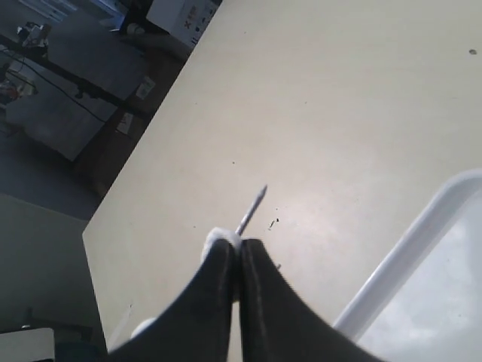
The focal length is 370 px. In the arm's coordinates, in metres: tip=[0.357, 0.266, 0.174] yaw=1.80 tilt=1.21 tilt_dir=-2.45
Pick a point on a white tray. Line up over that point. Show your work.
White tray: pixel (416, 312)
Spot straight below the gripper: (476, 346)
Error right in the image ~ -0.031 m
Error up in the image ~ 0.026 m
Image right, in the arm's axes = (cos(yaw), sin(yaw)) = (cos(1.80), sin(1.80)) = (-0.227, 0.974)
Image up, in the arm's axes = (-sin(yaw), cos(yaw)) = (-0.974, -0.227)
Move = error right * image right + error up * image up = -0.031 * (-0.227, 0.974) + 0.026 * (-0.974, -0.227) = (-0.018, -0.036) m
New position = tip + move = (0.357, 0.266) + (-0.018, -0.036) = (0.339, 0.230) m
Length of the move = sqrt((-0.018)**2 + (-0.036)**2) = 0.040 m
Lined up to begin with (within 0.02 m)? 0.040 >= 0.02, so no
